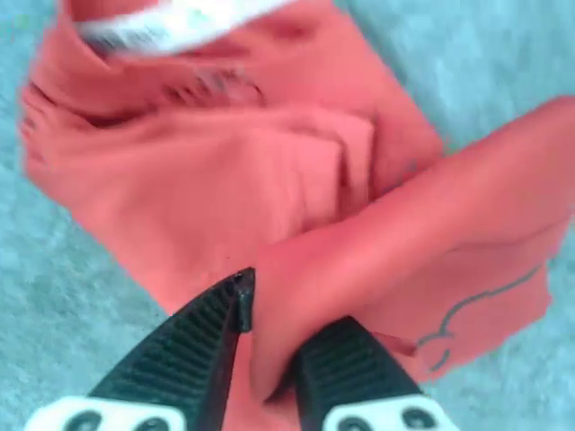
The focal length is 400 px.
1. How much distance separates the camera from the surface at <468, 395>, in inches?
I'd estimate 7.6 inches.
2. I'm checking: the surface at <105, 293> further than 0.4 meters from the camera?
No
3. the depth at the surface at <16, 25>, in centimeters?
Its depth is about 12.9 centimeters.
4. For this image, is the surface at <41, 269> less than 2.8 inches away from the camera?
No
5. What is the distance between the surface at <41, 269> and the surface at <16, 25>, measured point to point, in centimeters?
9.1 centimeters or so.
